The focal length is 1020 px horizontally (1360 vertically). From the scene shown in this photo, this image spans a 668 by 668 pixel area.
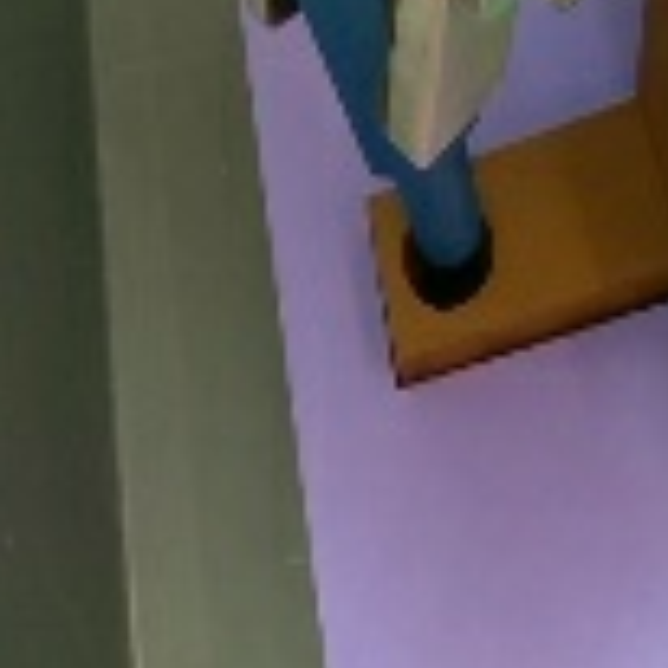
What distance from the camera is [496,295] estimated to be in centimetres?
21.2

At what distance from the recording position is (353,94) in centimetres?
16.3

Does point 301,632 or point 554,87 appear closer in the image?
point 554,87

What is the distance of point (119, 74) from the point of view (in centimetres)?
32.4

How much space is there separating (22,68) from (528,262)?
0.162 m

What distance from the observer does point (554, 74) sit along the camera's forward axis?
0.233 meters

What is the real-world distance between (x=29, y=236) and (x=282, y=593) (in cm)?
10.0

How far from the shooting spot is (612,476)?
20.6 cm

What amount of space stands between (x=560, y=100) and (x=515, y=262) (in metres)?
0.037

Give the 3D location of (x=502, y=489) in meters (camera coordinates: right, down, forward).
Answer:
(0.034, 0.023, 0.210)

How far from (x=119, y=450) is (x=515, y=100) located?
0.434 feet

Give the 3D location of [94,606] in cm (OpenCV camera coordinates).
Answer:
(-6.2, 5.2, 26.4)

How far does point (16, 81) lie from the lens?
0.947 feet

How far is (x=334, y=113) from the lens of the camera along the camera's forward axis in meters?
0.241

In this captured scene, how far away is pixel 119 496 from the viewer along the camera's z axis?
0.927ft

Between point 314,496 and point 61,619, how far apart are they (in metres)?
0.077

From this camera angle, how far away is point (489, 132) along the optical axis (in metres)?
0.232

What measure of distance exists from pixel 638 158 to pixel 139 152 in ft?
0.529

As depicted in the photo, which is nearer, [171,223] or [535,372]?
[535,372]

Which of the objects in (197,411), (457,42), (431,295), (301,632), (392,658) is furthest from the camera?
(197,411)

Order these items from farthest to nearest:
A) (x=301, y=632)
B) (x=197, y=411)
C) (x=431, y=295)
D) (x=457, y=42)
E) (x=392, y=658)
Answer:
(x=197, y=411), (x=301, y=632), (x=431, y=295), (x=392, y=658), (x=457, y=42)

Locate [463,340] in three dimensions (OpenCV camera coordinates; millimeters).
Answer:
(27, 1, 212)

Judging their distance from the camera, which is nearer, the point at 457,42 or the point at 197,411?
the point at 457,42
